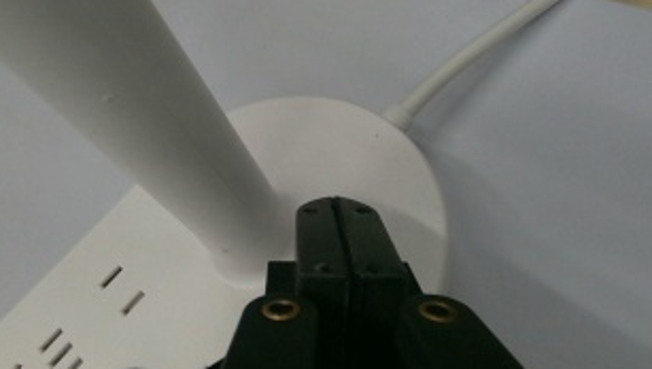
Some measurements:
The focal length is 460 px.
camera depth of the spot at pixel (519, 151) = 6.1 inches
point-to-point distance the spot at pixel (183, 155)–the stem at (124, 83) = 0.7 inches
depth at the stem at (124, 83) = 2.6 inches
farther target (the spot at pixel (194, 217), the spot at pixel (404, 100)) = the spot at pixel (404, 100)
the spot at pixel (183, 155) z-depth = 3.2 inches
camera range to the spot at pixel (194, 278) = 4.9 inches
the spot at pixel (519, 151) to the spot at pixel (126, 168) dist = 4.8 inches
